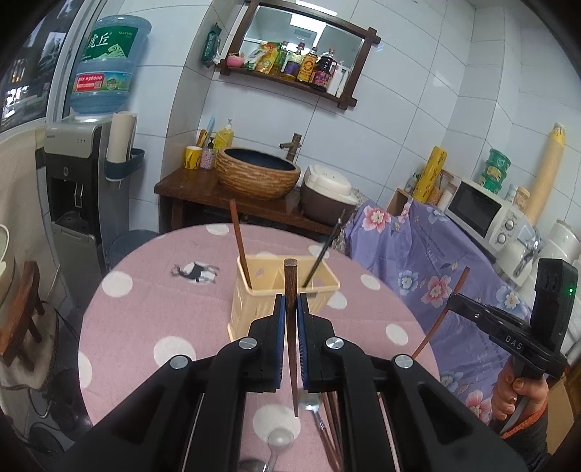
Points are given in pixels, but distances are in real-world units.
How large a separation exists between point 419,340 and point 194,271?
581 millimetres

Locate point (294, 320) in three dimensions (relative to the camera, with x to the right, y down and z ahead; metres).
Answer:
(0.002, 0.044, 0.122)

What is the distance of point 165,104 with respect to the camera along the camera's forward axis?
625mm

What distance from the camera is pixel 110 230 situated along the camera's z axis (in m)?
0.703

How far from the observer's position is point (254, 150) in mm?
1054

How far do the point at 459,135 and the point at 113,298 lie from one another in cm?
173.7

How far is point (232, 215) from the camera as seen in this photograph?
0.879 ft

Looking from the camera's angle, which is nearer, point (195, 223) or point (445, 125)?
point (195, 223)

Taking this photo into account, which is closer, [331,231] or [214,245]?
[214,245]

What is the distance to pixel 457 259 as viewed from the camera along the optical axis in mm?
766

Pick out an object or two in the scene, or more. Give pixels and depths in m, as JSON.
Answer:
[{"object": "brown wooden chopstick", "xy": [290, 283], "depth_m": 0.119}, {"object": "cream utensil basket", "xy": [250, 308], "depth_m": 0.271}, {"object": "tabletop", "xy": [145, 312], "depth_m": 0.319}]

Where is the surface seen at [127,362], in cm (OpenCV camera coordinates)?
(-24.6, 17.9, 23.0)

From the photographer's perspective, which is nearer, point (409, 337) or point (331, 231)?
point (409, 337)

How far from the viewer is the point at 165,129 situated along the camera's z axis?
0.679 metres

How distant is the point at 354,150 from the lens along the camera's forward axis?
3.851 ft

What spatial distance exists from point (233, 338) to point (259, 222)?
65.8 cm

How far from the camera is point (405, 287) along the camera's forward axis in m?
0.996

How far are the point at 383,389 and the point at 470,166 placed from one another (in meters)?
1.400
